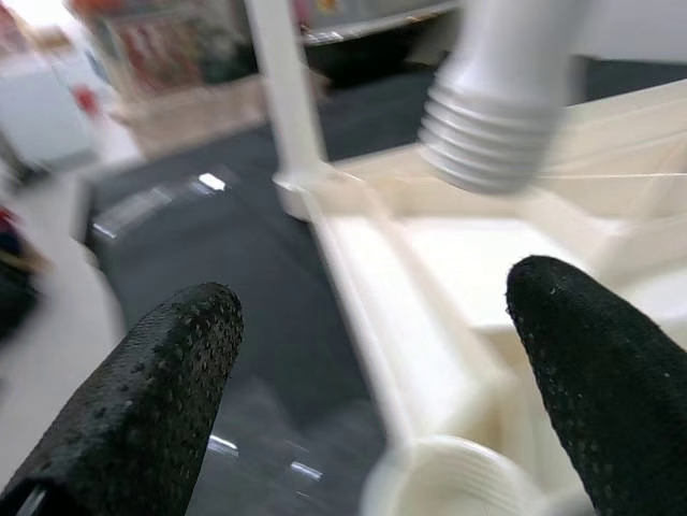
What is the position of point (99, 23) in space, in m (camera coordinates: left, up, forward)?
(0.568, 0.540, 1.000)

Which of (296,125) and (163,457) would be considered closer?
(163,457)

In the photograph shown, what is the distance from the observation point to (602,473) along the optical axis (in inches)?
2.70

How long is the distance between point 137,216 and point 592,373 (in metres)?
0.548

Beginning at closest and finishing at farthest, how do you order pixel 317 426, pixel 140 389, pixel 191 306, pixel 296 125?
1. pixel 140 389
2. pixel 191 306
3. pixel 317 426
4. pixel 296 125

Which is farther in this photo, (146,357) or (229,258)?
(229,258)

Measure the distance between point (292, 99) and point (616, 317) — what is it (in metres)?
0.351

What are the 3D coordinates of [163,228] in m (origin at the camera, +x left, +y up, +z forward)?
(0.204, 0.032, 0.487)

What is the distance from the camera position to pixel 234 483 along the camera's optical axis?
219mm

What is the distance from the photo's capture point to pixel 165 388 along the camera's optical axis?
0.065 m

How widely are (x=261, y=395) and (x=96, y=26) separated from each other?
3.595 feet

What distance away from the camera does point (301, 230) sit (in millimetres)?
418

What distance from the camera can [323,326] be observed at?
0.296 metres

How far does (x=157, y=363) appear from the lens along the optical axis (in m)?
0.065

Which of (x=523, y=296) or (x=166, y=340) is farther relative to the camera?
(x=523, y=296)

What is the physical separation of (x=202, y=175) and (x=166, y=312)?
58.3 centimetres

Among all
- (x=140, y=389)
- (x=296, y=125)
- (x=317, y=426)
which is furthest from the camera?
(x=296, y=125)

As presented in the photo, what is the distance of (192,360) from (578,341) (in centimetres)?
6.6

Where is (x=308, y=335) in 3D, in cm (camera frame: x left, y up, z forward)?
(2.5, -5.3, 29.2)

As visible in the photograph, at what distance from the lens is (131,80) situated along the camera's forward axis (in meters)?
1.071

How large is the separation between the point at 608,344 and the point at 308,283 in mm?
281

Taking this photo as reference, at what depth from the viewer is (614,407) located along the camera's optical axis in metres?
0.066

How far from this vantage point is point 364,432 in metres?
0.227
